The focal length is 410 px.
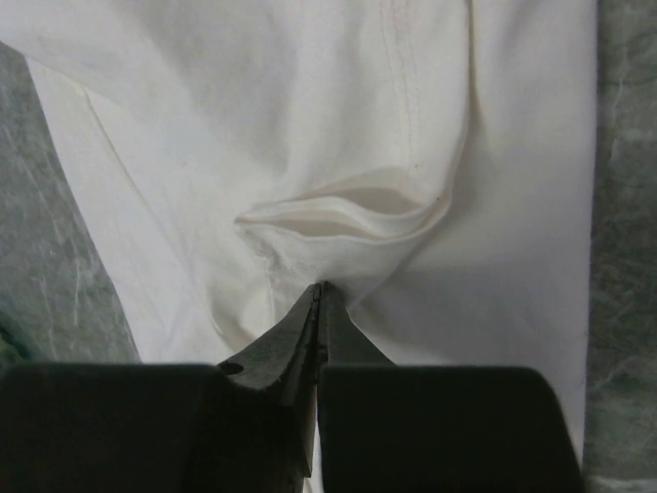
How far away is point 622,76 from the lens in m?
0.09

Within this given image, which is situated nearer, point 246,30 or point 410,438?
point 410,438

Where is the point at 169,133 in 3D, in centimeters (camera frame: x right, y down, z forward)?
(-6.2, -4.1, 14.9)

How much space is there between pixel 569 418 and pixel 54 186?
0.30m

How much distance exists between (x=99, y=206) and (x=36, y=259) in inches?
6.56

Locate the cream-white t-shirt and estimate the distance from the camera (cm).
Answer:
(411, 123), 10.9 cm

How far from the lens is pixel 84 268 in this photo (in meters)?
0.28

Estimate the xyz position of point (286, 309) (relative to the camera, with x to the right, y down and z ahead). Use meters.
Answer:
(-0.020, 0.026, 0.160)

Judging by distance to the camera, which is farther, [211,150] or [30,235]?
[30,235]

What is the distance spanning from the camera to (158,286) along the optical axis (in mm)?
209

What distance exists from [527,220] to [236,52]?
98 millimetres

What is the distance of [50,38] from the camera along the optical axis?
0.447 ft

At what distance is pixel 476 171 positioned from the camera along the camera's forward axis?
10.7cm

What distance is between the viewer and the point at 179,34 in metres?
0.12

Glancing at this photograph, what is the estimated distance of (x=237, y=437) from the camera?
42mm

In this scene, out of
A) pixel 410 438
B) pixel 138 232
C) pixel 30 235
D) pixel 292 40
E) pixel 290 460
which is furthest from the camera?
pixel 30 235

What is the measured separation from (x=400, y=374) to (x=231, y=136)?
0.12 metres

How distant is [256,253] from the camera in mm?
155
